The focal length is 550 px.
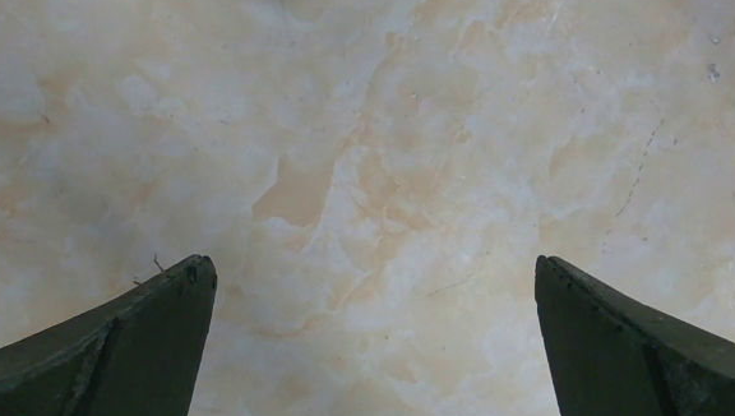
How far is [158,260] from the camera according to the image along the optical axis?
0.251 metres

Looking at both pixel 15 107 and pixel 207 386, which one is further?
pixel 207 386

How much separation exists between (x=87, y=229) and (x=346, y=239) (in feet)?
0.379

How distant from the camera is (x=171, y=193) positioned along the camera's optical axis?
24.5 cm

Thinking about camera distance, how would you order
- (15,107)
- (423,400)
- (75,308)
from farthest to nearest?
(423,400) > (75,308) > (15,107)

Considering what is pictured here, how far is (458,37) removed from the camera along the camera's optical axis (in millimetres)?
240

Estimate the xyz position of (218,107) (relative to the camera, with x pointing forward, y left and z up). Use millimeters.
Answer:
(238, 64, 44)

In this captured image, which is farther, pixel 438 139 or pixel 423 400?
pixel 423 400

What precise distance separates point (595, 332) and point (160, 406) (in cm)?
8.8

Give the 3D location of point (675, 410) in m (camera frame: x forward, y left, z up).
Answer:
(0.078, -0.044, -0.029)

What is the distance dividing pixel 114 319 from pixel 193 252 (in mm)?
159

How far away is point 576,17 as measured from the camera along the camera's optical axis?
0.793 feet

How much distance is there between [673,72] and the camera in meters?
0.250

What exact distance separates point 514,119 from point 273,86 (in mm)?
109

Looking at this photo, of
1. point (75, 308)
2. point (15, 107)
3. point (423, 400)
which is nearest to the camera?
point (15, 107)

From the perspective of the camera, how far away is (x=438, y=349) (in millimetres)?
271

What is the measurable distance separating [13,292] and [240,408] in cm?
11.7

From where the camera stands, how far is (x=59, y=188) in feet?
0.789

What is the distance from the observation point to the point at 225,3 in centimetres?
22.9

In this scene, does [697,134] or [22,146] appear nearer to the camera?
[22,146]

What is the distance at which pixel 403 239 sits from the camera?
0.258 meters

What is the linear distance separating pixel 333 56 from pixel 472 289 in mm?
126

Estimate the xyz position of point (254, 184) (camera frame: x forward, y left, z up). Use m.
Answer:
(0.247, 0.050, 0.011)
